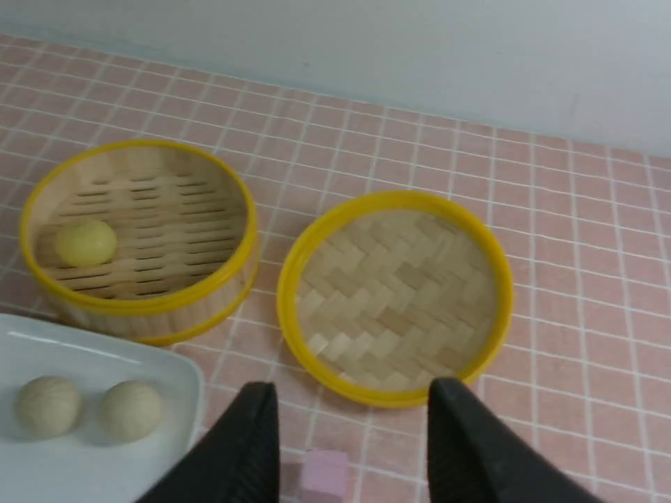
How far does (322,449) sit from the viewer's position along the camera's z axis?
1.767 ft

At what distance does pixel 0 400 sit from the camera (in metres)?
0.55

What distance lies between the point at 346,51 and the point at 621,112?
0.34 metres

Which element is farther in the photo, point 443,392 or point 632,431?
point 632,431

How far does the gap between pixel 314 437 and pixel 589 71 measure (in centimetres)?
52.9

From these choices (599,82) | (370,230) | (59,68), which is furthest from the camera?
(59,68)

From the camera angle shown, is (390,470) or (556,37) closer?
(390,470)

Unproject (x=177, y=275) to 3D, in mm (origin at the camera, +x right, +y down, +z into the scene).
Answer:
(-154, 24, 618)

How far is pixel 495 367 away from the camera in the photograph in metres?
0.60

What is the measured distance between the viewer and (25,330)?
22.84 inches

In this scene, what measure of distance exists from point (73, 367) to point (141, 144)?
0.814 feet

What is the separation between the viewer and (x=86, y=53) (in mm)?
882

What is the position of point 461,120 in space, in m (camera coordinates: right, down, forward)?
(0.165, -0.171, 0.836)

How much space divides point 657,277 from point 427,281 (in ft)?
0.86

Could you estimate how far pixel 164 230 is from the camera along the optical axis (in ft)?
2.15

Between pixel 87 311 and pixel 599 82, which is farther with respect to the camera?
pixel 599 82

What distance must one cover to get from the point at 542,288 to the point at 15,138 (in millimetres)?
634

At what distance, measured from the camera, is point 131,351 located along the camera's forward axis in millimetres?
571

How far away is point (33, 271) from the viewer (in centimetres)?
56.9

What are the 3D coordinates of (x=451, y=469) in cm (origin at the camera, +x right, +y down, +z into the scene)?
(1.9, 3.5, 10.1)

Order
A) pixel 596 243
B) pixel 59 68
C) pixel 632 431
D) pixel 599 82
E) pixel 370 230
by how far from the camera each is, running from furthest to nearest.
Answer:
pixel 59 68, pixel 599 82, pixel 596 243, pixel 370 230, pixel 632 431

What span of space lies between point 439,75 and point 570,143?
0.19 meters

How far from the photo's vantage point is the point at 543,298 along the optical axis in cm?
65.8
